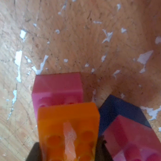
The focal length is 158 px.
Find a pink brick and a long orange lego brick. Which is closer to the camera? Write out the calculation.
Pink brick: at (57, 86), depth ≈ 10.0 cm
Long orange lego brick: at (68, 130), depth ≈ 7.9 cm
Compare the depths: 7.9 < 10.0
Closer: long orange lego brick
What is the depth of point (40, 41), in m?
0.101
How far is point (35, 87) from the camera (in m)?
0.100
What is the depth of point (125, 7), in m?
0.095
